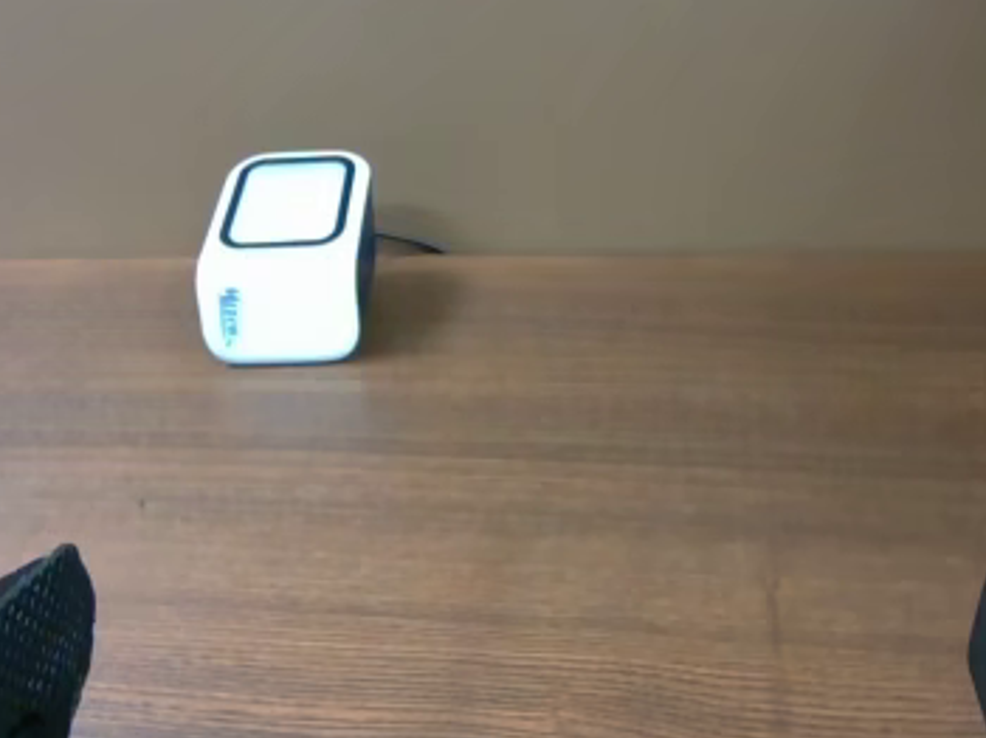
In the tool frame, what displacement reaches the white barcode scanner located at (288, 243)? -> 14.0cm left / 13.0cm down / 40.1cm forward
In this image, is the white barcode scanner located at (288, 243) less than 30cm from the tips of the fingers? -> Nope
